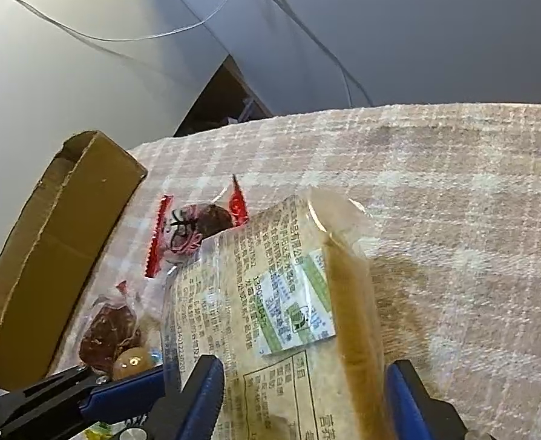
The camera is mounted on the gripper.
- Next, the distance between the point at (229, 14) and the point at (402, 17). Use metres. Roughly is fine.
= 0.34
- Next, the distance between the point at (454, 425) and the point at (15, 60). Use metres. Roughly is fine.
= 0.66
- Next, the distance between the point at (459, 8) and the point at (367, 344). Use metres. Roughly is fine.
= 0.57
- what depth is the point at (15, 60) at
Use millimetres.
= 445
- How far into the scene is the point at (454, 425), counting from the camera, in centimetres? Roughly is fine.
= 7
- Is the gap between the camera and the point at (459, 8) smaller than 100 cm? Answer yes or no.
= yes
